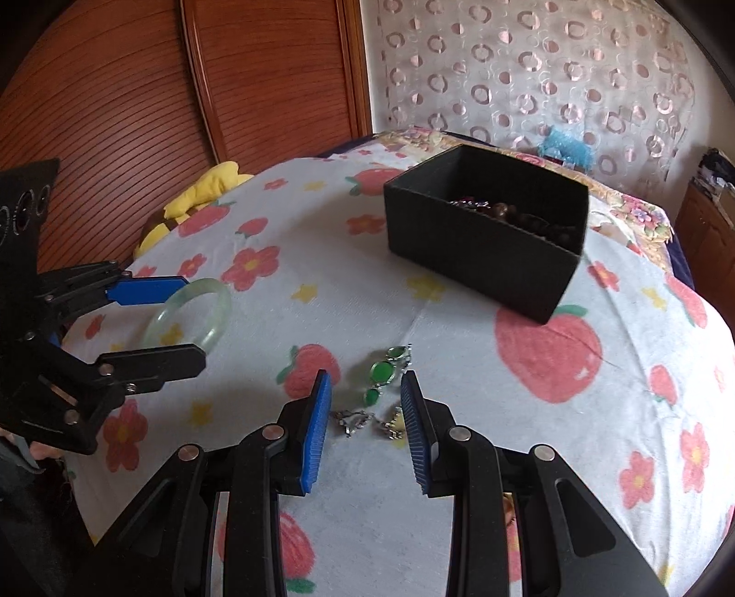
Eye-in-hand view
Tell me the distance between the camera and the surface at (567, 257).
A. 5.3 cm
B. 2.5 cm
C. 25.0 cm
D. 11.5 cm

D

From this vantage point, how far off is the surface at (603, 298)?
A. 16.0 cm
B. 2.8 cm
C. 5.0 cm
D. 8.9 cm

A

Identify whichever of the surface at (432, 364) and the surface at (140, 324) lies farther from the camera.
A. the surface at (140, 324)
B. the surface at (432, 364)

A

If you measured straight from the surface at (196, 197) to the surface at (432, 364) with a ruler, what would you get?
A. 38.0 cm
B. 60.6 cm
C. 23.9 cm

B

